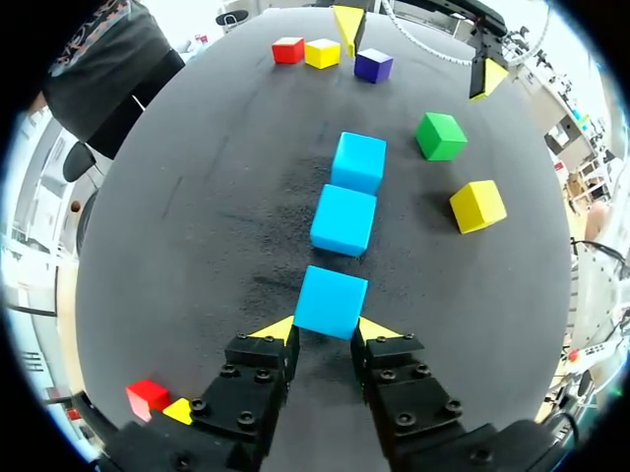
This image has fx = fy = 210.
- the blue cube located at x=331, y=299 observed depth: 9.8 cm
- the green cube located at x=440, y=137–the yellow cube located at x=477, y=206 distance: 5.8 cm
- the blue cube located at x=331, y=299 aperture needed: 3.1 cm
